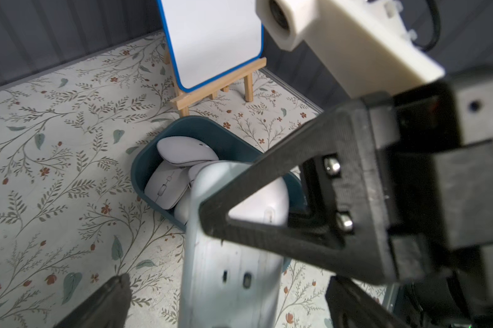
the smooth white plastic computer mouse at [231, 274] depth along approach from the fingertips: 0.6 cm
